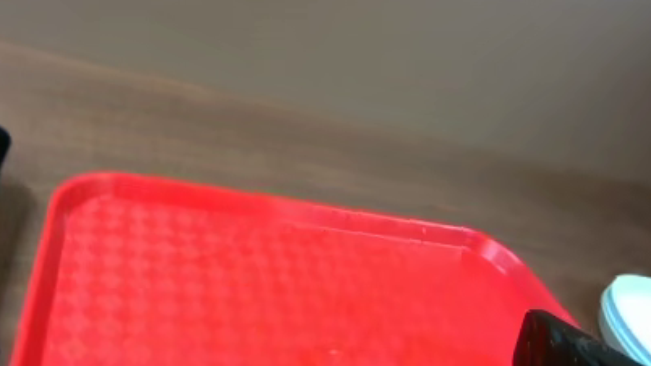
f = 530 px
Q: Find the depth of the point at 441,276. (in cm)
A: 45.6 centimeters
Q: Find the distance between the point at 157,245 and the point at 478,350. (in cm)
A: 23.9 centimeters
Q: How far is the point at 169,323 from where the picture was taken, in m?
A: 0.304 meters
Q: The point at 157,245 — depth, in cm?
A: 35.2 centimeters
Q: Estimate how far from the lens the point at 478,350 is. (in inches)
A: 15.6 inches
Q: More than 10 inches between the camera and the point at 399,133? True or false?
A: True
